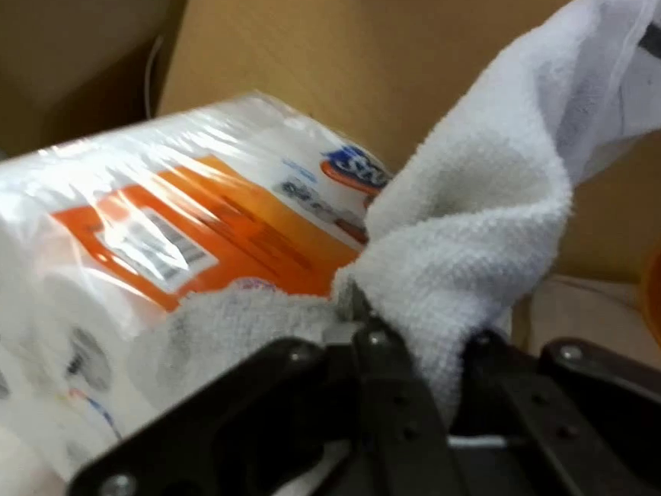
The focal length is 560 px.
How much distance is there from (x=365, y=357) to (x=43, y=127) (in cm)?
65.3

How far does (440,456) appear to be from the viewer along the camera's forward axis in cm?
8.4

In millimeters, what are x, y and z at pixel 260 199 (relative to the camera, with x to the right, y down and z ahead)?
(-51, -35, 397)

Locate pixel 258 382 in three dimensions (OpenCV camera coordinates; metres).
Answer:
(-0.014, 0.026, 0.109)

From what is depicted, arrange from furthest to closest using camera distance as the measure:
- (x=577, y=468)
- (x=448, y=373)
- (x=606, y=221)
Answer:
1. (x=606, y=221)
2. (x=448, y=373)
3. (x=577, y=468)

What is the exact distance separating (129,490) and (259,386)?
1.29 inches

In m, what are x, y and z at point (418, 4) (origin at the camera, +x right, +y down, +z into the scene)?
(0.067, -0.189, 0.441)

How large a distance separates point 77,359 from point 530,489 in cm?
29.4

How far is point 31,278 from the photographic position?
312 mm

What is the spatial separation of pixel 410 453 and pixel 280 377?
0.034 metres

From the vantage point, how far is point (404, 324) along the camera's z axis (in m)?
0.132

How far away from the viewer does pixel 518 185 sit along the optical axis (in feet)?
0.439

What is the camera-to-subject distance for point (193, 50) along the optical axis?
56.6cm

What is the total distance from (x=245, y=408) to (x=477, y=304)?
0.206 ft

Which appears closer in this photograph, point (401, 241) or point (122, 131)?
point (401, 241)

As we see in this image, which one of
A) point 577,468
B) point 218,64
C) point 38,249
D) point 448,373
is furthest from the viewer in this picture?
point 218,64

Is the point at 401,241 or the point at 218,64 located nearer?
the point at 401,241

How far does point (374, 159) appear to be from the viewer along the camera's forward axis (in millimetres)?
500

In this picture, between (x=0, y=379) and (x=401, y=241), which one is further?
(x=0, y=379)

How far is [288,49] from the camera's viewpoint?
0.511m

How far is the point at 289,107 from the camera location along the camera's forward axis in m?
0.532

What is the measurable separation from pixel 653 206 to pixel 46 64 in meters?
0.641

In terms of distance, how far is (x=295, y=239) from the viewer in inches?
14.81
